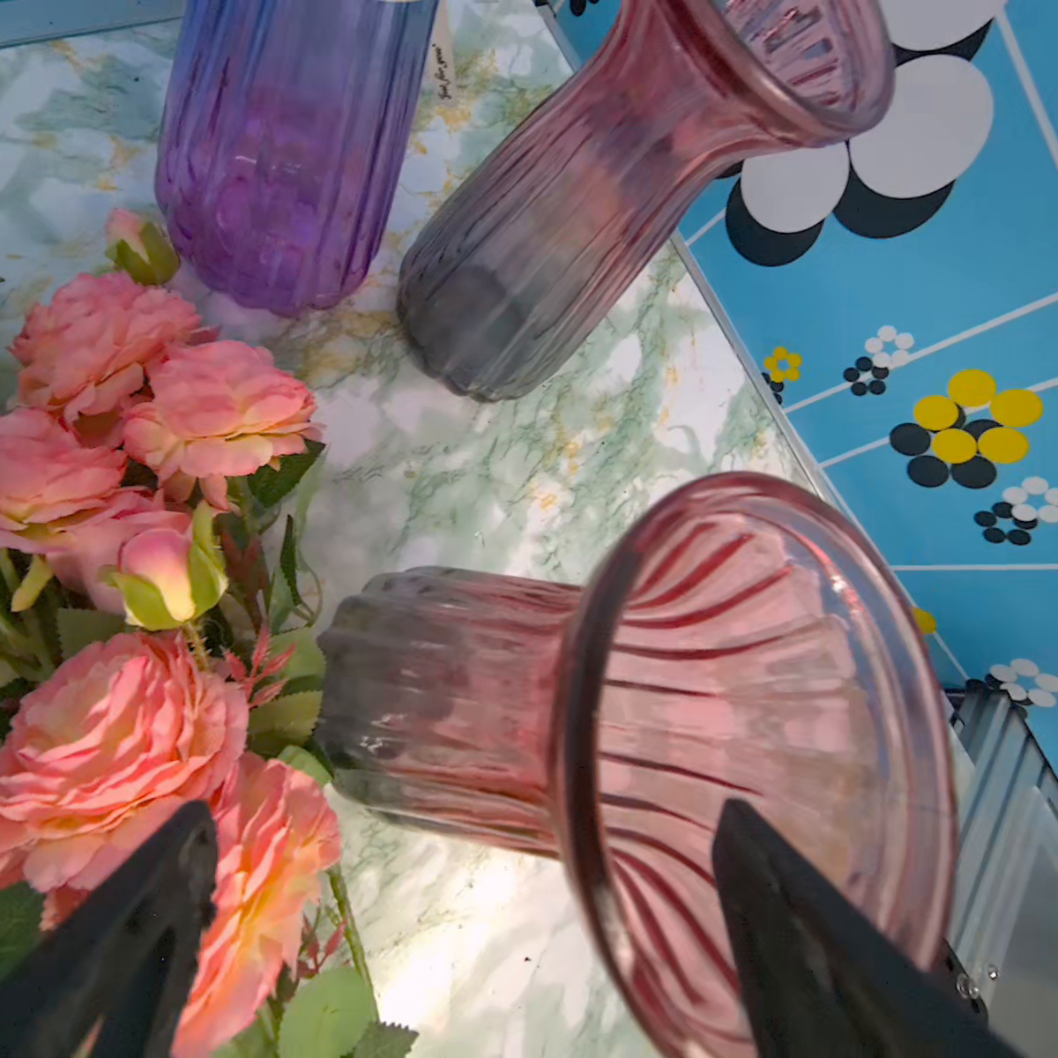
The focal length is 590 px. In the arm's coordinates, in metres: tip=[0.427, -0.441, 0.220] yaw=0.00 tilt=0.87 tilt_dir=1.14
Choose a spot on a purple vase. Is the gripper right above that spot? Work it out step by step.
Purple vase: pixel (293, 93)
Where the gripper would land: (277, 753)
Offset right in the picture ≈ -0.028 m (as if seen from straight overhead; perspective puts the point's pixel right of the landing spot)
Offset up in the picture ≈ 0.205 m
Picture right, in the arm's axes = (cos(yaw), sin(yaw)) = (cos(0.00), sin(0.00)) = (1.000, 0.000)
Picture up, in the arm's axes = (-sin(yaw), cos(yaw)) = (0.000, 1.000)
Move = offset right × picture right + offset up × picture up = -0.028 × (1.000, 0.000) + 0.205 × (0.000, 1.000) = (-0.028, 0.205) m
New position = tip + move = (0.427, -0.441) + (-0.028, 0.205) = (0.399, -0.236) m
Distance to move = √((-0.028)² + 0.205²) = 0.207 m
Lined up (within 0.02 m)? 0.207 ≥ 0.02, so no
